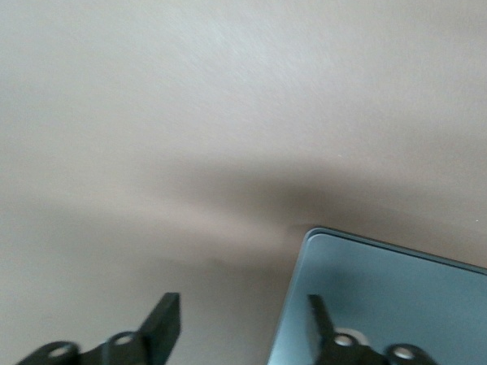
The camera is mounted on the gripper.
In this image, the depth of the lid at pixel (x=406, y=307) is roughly 22.4 cm.
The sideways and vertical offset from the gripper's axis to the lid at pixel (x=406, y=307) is 11.3 cm to the right and 2.8 cm down.
